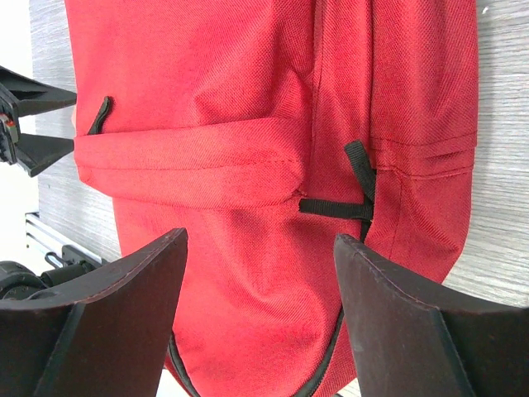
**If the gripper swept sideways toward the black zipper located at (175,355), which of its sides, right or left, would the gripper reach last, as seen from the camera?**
Left

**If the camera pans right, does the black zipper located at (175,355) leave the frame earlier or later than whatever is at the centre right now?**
Earlier

